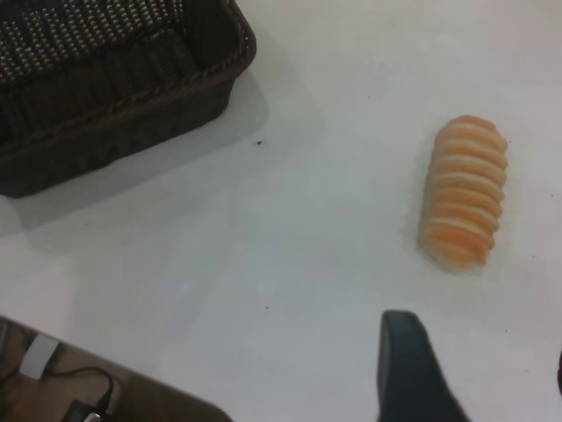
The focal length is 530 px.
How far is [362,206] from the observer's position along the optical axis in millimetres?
487

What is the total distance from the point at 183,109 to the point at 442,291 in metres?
0.272

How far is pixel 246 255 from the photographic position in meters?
0.470

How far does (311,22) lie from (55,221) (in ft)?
1.130

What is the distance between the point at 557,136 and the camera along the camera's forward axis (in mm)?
511

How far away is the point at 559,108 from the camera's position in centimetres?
52.5

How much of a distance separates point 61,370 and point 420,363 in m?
1.337

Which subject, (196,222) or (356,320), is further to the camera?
(196,222)

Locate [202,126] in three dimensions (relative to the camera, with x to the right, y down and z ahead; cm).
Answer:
(-7.5, -9.0, 53.8)

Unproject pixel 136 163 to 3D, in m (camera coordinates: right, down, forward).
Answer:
(-0.136, -0.051, 0.522)

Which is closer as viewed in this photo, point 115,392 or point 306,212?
point 306,212

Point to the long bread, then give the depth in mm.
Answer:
(463, 202), 436 mm

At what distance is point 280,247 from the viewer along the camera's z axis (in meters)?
0.472

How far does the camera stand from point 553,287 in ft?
1.449

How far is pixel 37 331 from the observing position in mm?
449

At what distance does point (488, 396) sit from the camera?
0.405 m

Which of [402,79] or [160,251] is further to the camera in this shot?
[402,79]

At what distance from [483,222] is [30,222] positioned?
1.308 ft
